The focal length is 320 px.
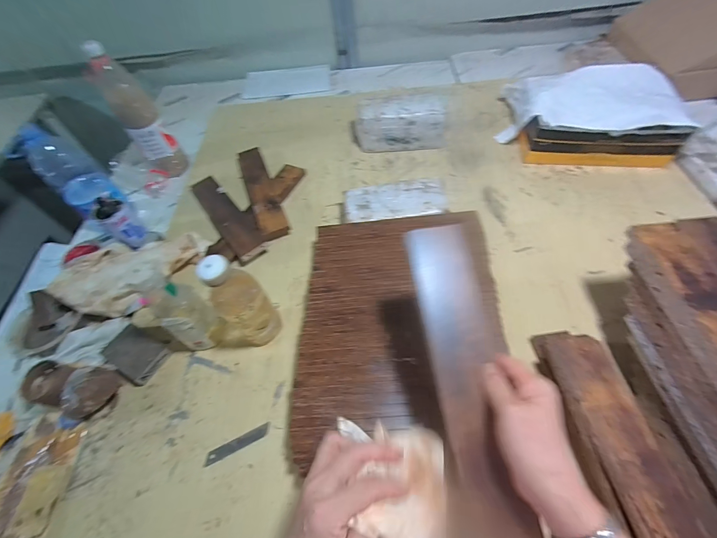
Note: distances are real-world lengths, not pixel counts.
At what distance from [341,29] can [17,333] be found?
1.147m

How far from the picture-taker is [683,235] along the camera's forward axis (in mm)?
430

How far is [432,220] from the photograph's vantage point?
2.047 ft

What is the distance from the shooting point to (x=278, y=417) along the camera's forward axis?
1.645ft

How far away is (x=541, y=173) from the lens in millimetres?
758

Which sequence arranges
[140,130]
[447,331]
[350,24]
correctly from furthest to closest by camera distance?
[350,24], [140,130], [447,331]

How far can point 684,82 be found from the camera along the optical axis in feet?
2.934

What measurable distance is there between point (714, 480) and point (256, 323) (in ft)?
1.961

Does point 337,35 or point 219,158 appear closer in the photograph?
point 219,158

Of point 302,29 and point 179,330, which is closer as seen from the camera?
point 179,330

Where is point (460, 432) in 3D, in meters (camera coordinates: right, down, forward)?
(0.099, 0.158, 0.313)

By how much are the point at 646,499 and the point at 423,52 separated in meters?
1.265

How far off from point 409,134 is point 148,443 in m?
0.803

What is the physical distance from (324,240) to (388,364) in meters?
0.264

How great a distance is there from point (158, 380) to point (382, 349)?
38.6 centimetres

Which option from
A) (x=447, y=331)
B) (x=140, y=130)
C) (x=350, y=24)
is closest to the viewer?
(x=447, y=331)

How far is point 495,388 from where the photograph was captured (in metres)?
0.310

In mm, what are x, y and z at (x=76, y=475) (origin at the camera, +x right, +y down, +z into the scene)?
(-410, 300, 471)

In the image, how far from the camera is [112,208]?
63.7 centimetres

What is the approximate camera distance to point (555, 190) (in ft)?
2.374

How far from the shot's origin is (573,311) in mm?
556

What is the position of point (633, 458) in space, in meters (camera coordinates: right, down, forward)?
(0.318, 0.220, 0.376)
